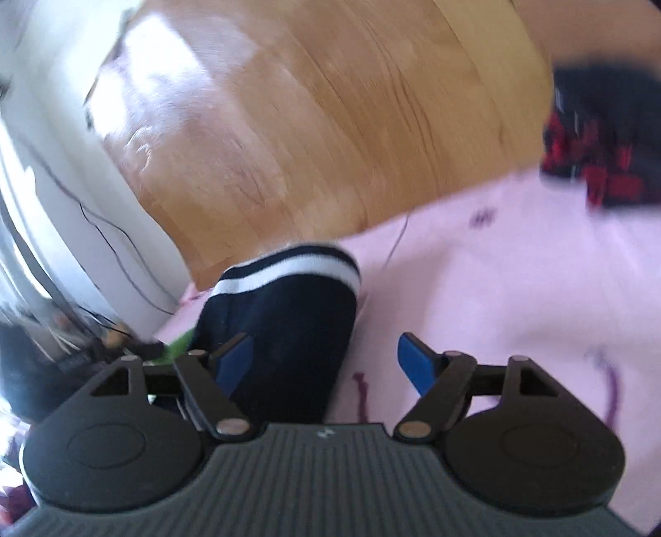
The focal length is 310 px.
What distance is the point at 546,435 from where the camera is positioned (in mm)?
46

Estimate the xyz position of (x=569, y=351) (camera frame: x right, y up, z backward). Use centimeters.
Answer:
(14.4, -5.0, -13.9)

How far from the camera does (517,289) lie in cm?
21.5

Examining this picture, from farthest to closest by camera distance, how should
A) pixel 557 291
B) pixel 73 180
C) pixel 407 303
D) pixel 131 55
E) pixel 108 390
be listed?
pixel 73 180 > pixel 131 55 > pixel 407 303 > pixel 557 291 > pixel 108 390

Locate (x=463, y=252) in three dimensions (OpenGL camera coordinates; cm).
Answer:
(14.0, 1.8, -30.4)

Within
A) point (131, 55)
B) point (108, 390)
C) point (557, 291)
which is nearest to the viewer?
point (108, 390)

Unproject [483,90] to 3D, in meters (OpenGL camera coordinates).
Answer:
(0.202, 0.236, -0.319)

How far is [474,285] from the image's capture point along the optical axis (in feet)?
0.829

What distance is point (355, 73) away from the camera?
13.87 inches

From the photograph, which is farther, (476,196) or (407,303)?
(476,196)

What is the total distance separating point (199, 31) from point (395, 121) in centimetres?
34.2

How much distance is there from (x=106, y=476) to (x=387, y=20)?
46.0 centimetres

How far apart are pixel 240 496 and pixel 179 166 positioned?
0.589 metres

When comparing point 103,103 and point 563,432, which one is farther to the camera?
point 103,103

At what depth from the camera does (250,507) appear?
0.036 metres

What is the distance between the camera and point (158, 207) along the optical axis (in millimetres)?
576

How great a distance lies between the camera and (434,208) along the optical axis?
0.419 metres

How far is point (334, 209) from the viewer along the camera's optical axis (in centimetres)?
48.7

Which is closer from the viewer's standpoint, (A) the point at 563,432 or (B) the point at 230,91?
(A) the point at 563,432

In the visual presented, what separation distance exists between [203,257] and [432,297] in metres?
0.516

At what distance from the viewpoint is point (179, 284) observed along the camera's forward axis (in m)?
0.726

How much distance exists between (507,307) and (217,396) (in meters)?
0.216

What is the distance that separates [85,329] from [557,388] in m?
0.935
